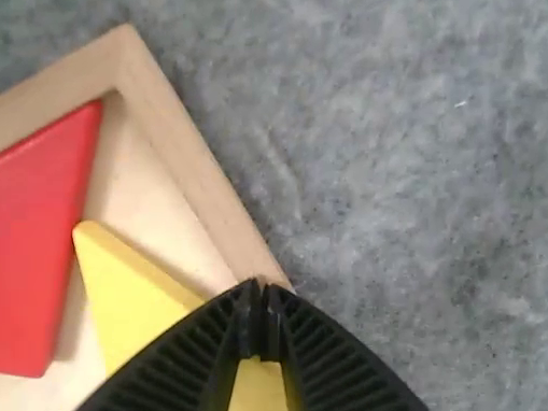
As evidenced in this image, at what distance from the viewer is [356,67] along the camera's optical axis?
117 millimetres

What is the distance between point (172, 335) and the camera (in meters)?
0.100

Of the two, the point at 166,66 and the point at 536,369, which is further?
the point at 536,369

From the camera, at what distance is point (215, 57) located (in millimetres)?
114

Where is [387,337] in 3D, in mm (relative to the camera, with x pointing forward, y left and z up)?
(137, -32, -38)

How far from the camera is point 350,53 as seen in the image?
0.380 ft

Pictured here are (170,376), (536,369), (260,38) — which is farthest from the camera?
(536,369)

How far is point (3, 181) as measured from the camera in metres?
0.108

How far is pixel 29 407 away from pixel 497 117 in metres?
0.145

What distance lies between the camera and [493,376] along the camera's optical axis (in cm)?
14.2

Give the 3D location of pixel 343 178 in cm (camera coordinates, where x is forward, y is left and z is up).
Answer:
(12.3, -1.8, 0.7)

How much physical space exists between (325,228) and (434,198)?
3.0cm

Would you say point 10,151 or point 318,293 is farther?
point 318,293

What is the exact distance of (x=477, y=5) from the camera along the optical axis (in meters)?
0.115

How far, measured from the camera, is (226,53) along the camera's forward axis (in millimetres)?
114

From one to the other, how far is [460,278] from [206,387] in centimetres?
7.9

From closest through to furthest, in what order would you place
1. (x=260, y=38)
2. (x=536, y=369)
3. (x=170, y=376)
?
(x=170, y=376) < (x=260, y=38) < (x=536, y=369)

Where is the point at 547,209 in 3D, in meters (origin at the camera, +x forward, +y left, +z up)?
(0.129, -0.074, -0.001)

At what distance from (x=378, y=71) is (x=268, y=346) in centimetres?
7.1

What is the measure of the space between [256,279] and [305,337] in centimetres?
2.3

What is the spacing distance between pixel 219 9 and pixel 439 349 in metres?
0.109

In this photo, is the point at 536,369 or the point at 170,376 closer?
the point at 170,376

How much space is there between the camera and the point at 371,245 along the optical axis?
12.9cm
